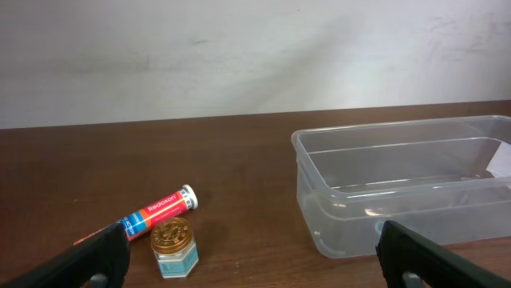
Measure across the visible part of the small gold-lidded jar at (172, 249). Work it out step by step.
Actual size ≈ 3.8 cm
Edge pixels: (156, 256), (194, 242)
Size in the image = √((194 - 156)² + (256 - 242)²) = 40 px
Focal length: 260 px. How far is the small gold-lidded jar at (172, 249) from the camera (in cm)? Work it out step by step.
Distance from the camera = focal length · actual size / size in the image = 260 · 3.8 / 40 = 24.7 cm
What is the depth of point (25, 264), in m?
0.282
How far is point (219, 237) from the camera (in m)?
0.311
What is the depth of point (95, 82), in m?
0.552
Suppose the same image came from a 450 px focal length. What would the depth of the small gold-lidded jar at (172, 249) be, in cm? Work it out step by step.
Distance from the camera = focal length · actual size / size in the image = 450 · 3.8 / 40 = 42.8 cm
